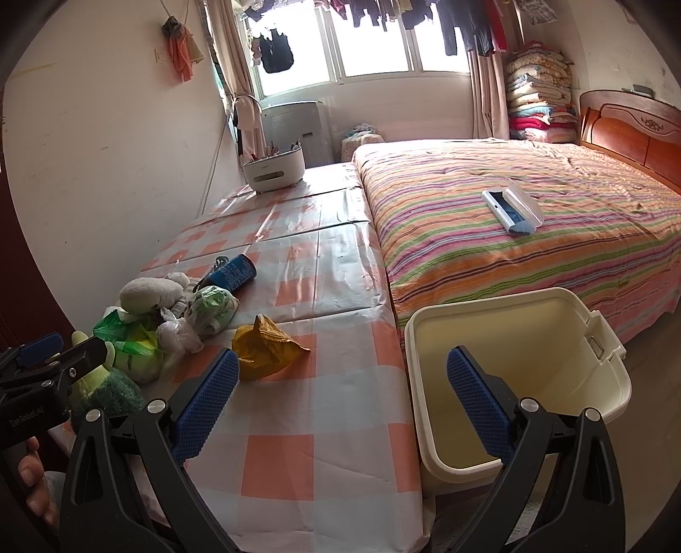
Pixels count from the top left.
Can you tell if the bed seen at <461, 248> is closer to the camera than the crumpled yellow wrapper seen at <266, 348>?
no

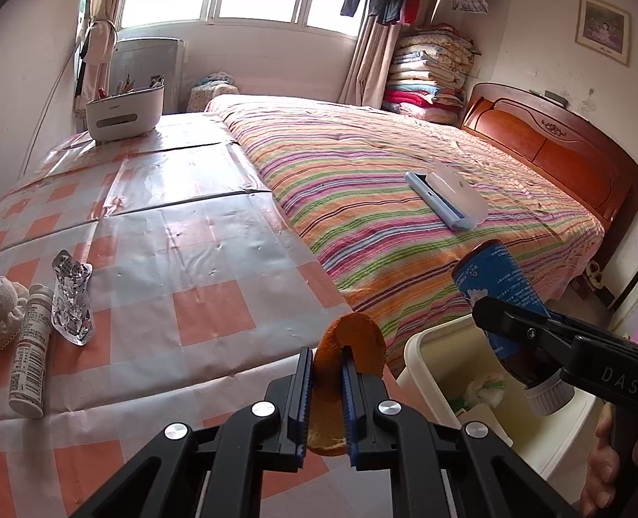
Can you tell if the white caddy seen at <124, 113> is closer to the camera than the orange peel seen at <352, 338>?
no

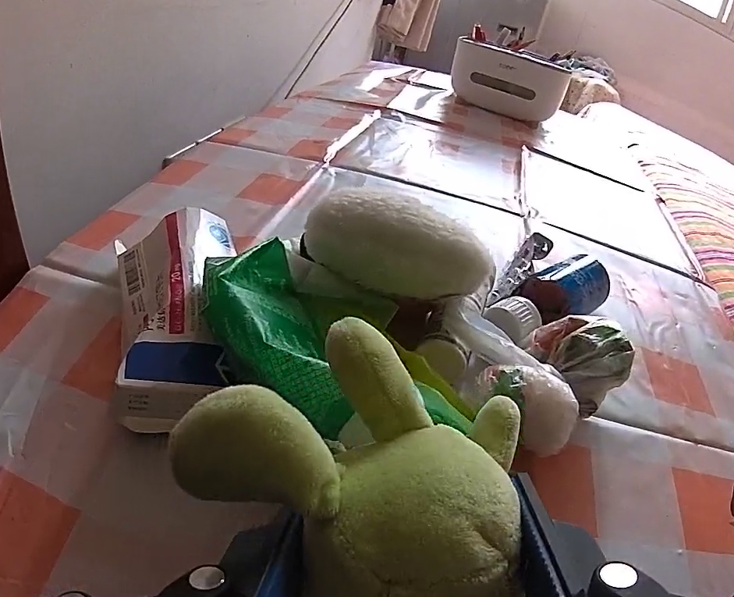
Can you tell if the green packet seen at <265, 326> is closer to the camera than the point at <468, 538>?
no

